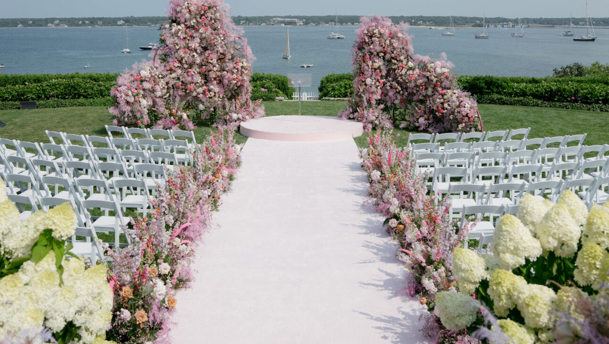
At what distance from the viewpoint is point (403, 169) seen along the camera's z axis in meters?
7.61

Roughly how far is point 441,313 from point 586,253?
79 centimetres

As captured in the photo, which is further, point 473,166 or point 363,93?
point 363,93

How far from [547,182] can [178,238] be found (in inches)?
186

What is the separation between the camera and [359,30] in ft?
45.2

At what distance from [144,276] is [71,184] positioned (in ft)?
8.58

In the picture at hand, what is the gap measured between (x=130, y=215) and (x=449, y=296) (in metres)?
5.77

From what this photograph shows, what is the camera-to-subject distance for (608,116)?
54.6 ft

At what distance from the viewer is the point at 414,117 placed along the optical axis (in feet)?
46.8

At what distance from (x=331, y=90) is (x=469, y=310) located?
776 inches

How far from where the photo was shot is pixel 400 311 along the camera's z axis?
4824 mm

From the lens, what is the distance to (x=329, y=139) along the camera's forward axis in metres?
12.8

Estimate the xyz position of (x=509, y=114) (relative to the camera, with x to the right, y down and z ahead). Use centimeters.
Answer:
(729, -204, 1714)

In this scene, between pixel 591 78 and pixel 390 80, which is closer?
pixel 390 80

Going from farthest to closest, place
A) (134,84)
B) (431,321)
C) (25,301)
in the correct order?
1. (134,84)
2. (431,321)
3. (25,301)

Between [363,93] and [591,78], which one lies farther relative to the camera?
[591,78]

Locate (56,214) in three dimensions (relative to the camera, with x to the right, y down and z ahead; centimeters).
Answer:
(-109, 19, 212)

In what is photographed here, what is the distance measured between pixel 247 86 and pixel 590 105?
42.9 ft

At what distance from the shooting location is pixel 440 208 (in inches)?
223

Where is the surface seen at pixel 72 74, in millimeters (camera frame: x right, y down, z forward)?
(-10070, -4210, 20938)

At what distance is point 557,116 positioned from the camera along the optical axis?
1669 centimetres

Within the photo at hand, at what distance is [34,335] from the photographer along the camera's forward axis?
1938 mm

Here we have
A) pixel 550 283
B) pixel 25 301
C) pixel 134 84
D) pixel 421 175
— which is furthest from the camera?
pixel 134 84
